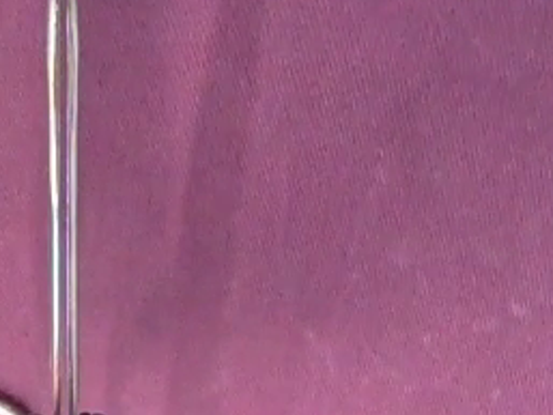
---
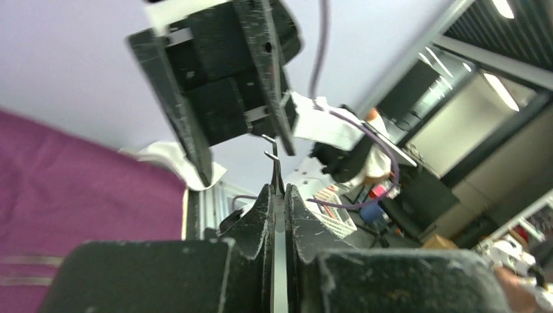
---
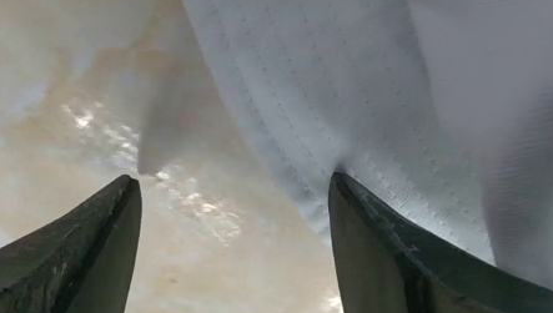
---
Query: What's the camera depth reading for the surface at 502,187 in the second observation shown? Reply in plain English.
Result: Roughly 3.515 meters from the viewpoint.
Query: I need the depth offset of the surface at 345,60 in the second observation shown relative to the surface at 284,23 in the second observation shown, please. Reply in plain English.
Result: The gap is 0.487 meters.
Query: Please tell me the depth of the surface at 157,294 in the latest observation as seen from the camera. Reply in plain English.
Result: Approximately 0.179 meters.
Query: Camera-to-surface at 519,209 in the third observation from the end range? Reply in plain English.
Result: It's roughly 0.162 meters from the lens.
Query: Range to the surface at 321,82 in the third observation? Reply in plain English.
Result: Close to 0.135 meters.
